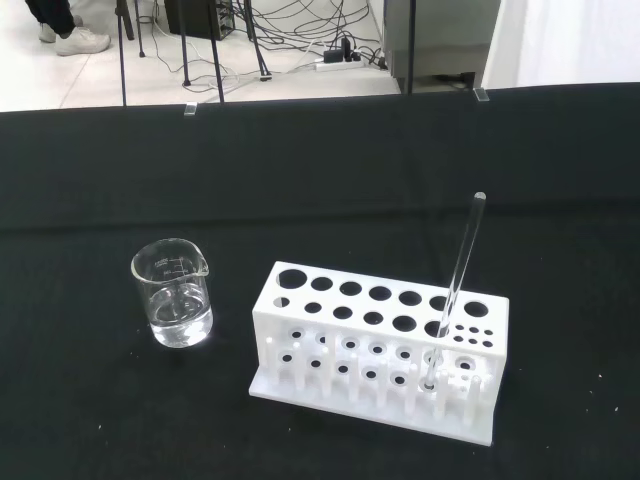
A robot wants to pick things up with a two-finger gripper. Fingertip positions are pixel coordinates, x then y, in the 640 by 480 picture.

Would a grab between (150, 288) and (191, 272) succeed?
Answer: No

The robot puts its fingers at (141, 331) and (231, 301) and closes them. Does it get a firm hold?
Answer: No

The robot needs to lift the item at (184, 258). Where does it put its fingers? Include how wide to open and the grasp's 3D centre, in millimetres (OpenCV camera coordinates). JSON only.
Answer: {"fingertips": [[126, 291], [216, 268]], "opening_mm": 90, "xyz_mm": [-153, 39, 624]}

